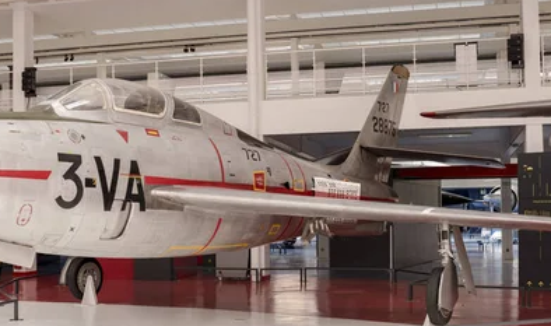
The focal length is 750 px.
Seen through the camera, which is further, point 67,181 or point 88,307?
point 88,307

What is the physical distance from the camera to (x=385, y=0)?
65.2 feet

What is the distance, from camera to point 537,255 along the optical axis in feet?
47.3

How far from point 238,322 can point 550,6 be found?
14981 mm

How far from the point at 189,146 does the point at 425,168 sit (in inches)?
386

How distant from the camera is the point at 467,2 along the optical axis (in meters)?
21.1

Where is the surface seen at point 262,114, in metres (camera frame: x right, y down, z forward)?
(-0.30, -1.09, 16.71)

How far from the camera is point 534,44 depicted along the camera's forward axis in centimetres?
1601

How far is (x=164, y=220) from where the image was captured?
8.96 m

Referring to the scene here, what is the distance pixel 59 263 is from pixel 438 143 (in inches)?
546

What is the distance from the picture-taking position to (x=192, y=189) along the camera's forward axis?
8.91 meters

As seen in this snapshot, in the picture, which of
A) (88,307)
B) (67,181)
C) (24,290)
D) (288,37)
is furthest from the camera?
(288,37)

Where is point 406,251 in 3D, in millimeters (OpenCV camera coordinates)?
(3713, 2513, 21634)

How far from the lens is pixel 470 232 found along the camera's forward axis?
143 feet

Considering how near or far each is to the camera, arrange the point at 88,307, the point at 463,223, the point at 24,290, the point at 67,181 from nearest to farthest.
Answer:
the point at 67,181 < the point at 463,223 < the point at 88,307 < the point at 24,290

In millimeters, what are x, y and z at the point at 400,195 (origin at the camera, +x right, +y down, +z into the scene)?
(3535, 913, 21512)

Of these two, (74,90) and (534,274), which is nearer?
(74,90)

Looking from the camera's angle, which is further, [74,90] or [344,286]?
[344,286]

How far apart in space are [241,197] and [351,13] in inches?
559

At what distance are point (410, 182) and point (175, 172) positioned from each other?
13.7 m

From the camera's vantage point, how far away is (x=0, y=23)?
20178 mm

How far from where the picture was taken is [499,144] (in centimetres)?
2589

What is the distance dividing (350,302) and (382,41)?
1391cm
